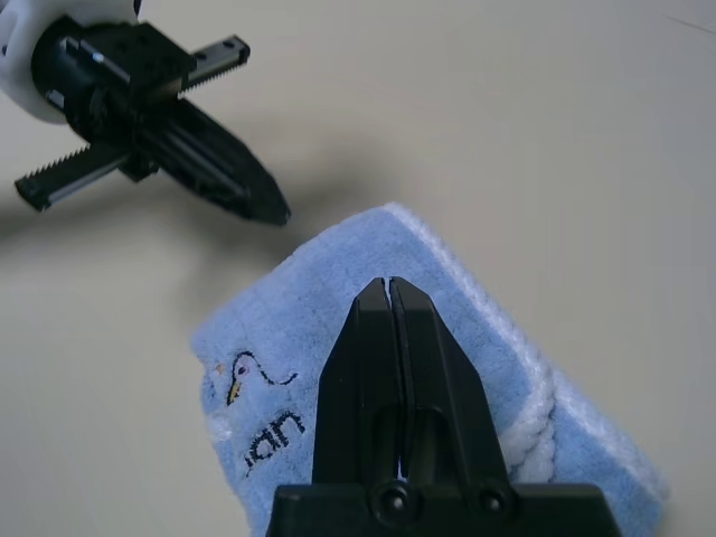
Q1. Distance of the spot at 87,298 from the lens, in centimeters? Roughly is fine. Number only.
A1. 27

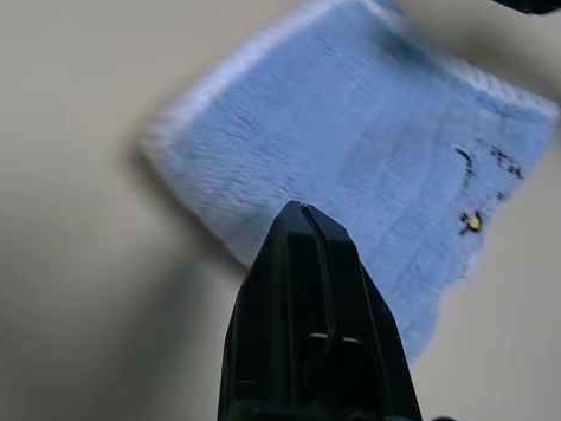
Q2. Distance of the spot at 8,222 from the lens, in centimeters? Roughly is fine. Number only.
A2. 16

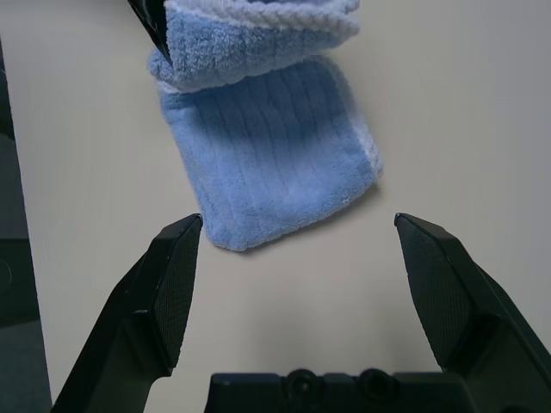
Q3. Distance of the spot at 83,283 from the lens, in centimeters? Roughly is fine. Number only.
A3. 25

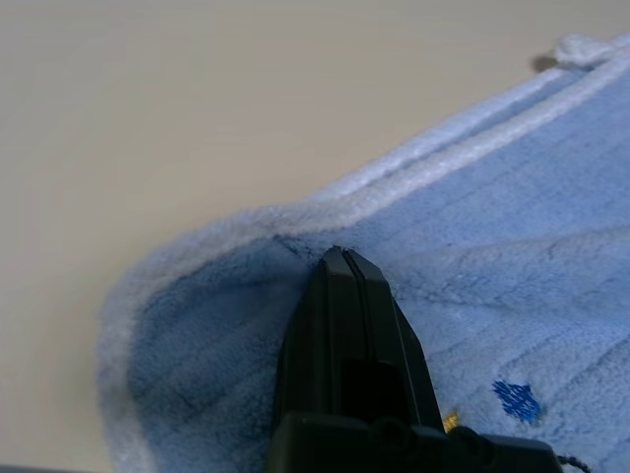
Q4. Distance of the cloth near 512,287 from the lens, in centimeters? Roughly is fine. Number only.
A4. 12

